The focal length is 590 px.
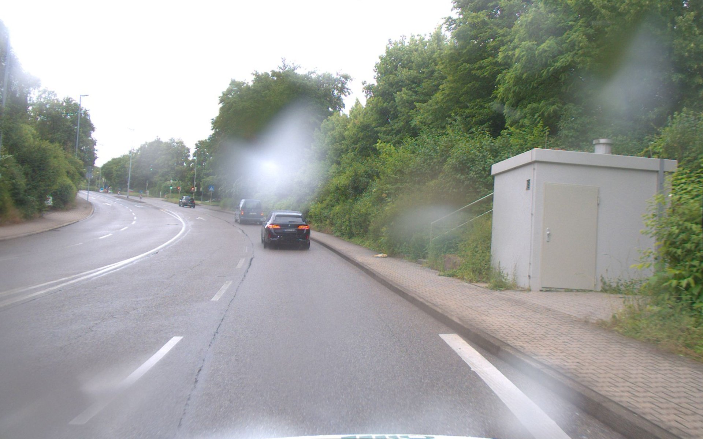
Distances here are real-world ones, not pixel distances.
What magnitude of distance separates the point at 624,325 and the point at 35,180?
34035 mm

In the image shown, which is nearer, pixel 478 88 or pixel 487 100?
pixel 487 100

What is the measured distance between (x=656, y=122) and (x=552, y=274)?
908cm

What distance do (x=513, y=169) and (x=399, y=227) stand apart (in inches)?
304

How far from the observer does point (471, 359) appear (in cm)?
640

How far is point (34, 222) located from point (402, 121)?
22273 mm

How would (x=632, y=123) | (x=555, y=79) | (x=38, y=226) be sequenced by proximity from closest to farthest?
(x=632, y=123) < (x=555, y=79) < (x=38, y=226)

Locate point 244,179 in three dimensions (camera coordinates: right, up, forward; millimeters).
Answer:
(-14205, 4426, 74602)

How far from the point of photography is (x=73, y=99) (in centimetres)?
5949

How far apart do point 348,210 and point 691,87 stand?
57.1 feet

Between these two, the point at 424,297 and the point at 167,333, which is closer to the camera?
the point at 167,333

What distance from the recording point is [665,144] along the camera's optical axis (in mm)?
13674

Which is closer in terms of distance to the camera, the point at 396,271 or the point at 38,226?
the point at 396,271

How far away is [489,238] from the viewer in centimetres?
1473

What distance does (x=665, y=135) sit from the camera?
1373 cm

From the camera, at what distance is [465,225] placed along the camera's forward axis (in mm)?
18827

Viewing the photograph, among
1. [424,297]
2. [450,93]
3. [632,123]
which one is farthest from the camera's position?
[450,93]

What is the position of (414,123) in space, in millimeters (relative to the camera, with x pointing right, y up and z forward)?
(3305, 5118, 34190)

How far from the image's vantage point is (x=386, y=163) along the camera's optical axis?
1159 inches

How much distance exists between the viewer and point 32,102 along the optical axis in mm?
33271

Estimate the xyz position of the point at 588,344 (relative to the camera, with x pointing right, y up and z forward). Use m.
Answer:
(2.58, -1.36, 6.59)

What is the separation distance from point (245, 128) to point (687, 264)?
70.4m

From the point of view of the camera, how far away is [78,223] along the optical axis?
3700 cm
